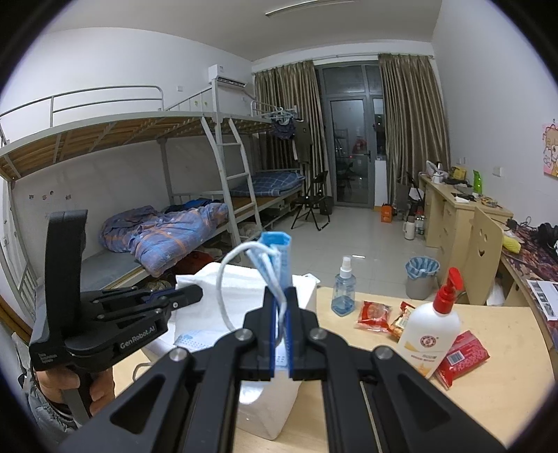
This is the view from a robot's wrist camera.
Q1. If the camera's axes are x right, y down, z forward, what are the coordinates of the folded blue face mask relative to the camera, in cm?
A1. 0.0, 1.0, 10.3

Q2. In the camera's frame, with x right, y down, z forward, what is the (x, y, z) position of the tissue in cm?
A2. -4.3, 7.1, 23.2

